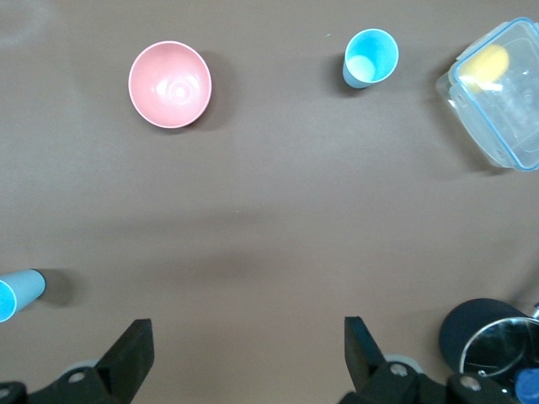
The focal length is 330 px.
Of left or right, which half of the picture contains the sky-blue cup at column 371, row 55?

right

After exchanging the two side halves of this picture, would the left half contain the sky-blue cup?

yes

